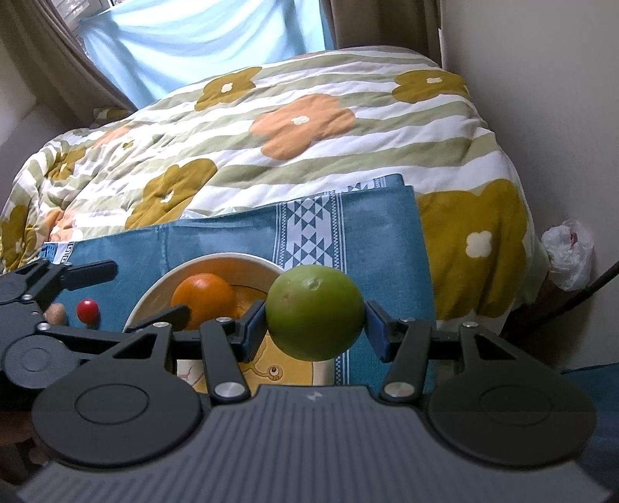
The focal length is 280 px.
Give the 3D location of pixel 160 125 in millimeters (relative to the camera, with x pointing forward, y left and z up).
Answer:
(966, 600, 443)

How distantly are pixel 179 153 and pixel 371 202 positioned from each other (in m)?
0.743

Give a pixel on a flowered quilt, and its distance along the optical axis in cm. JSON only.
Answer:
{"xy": [271, 128], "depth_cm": 74.3}

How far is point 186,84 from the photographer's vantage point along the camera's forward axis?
133.6 centimetres

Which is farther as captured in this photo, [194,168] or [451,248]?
[194,168]

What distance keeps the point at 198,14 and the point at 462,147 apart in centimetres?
136.9

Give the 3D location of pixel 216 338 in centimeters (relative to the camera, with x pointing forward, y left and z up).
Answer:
(8.5, 3.1, -3.2)

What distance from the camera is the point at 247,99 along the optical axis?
891 mm

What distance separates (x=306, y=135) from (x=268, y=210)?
0.447 meters

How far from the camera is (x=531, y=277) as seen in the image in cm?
46.1

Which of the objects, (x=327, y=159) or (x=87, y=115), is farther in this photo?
(x=87, y=115)

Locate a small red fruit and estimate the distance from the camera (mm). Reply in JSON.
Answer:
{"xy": [86, 308], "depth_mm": 267}

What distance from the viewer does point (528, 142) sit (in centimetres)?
62.0

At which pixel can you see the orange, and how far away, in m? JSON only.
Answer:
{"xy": [203, 296], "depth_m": 0.210}

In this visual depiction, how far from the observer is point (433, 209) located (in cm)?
48.9

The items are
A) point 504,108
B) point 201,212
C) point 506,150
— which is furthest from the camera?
point 506,150

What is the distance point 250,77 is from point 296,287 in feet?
3.534

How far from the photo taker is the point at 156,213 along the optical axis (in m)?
0.672

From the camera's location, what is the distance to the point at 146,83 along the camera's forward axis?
50.77 inches

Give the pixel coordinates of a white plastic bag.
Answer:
(567, 254)

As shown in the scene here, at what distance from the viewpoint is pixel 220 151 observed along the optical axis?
0.736 meters
